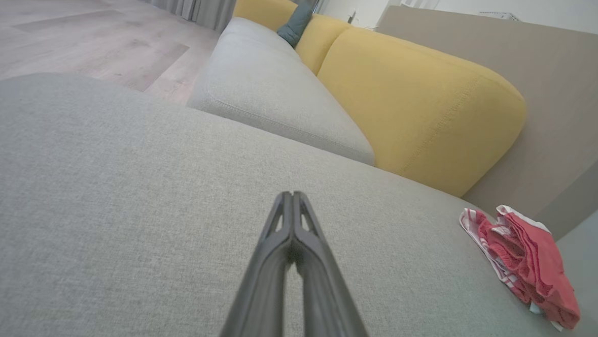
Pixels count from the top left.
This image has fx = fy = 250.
Of the two, the garment seen at x=528, y=261 and the point at x=467, y=67, the farther is the point at x=467, y=67.
The segment joining the garment seen at x=528, y=261 and the grey backrest seen at x=549, y=110 has a length of 25 inches.
Out of the point at x=485, y=248 and the point at x=501, y=92, closest to the camera is the point at x=485, y=248.
From the lens, the grey backrest seen at x=549, y=110 is about 28 inches away.
Relative to the camera, the point at x=476, y=9 sits at a depth of 54 inches.
Along the camera's viewing axis, the point at x=511, y=294 is 14 inches out.
The point at x=437, y=57 lies at roughly 31 inches from the camera.
